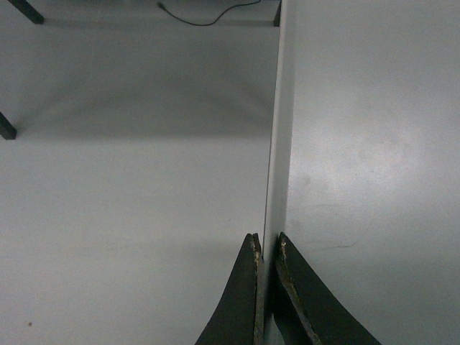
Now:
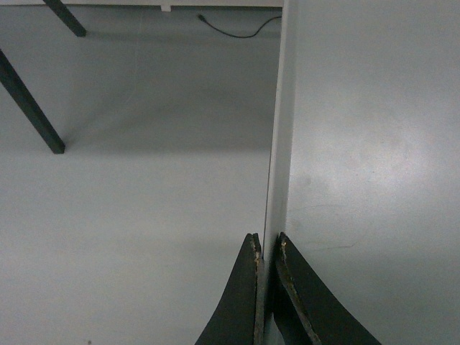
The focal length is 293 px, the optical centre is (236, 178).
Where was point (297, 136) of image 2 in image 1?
moved
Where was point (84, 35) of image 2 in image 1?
[41, 22]
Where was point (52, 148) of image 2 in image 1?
[3, 134]
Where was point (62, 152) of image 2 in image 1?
[14, 137]
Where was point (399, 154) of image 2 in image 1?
moved
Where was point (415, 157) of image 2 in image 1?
moved
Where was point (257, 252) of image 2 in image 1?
on the gripper
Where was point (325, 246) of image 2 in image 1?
moved
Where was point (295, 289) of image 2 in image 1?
on the gripper
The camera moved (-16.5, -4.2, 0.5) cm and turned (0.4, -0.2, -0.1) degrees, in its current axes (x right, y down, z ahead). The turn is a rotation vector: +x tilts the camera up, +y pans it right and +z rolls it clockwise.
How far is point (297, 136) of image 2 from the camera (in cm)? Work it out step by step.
Same point in image 1: it moved, so can't triangulate
Estimated depth ≈ 11.3 cm
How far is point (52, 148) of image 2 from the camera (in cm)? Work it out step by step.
Same point in image 1: (3, 134)
Lens distortion: small
Corrected for the turn = (3, 134) rotated by (-0.4, 0.2, 0.1) degrees = (5, 136)
Disparity in x = 5 − 52 = -47 px
Pixels from centre = 5 − 236 = -231 px
Depth = (focal length × move right − pixels from centre × move ahead) / disparity = (293 × (-16.5) − (-231) × 0.5) / (-47) = (-4834.5 − (-115.5)) / (-47) = -4719 / (-47) = 100.4 cm
